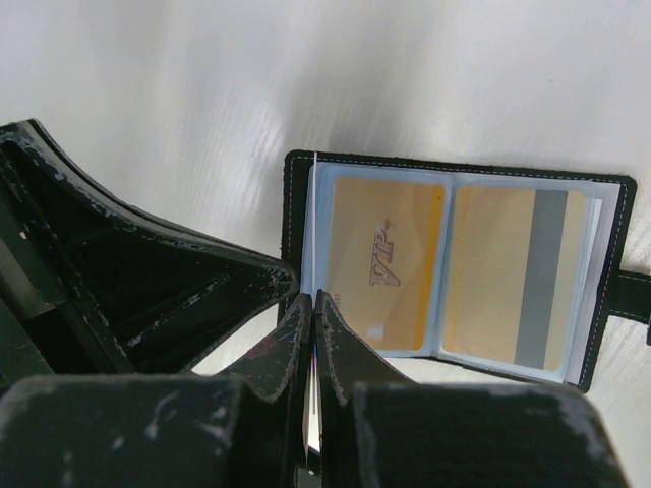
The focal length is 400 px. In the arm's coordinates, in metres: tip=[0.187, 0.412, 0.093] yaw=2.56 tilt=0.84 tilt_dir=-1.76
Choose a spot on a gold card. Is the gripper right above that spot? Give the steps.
Gold card: at (385, 228)
Where the gripper would land: (348, 282)
Error right in the image ≈ 0.015 m
Error up in the image ≈ 0.025 m
Image right, in the arm's axes = (cos(yaw), sin(yaw)) = (cos(2.56), sin(2.56)) = (-0.836, 0.549)
Image up, in the arm's axes = (-sin(yaw), cos(yaw)) = (-0.549, -0.836)
Move = error right * image right + error up * image up = 0.015 * (-0.836, 0.549) + 0.025 * (-0.549, -0.836) = (-0.026, -0.013) m
Goal = tip + move = (0.187, 0.412) + (-0.026, -0.013) = (0.161, 0.399) m
Distance to move = sqrt((-0.026)^2 + (-0.013)^2) = 0.029 m
Lined up (within 0.02 m)? 0.029 >= 0.02, so no
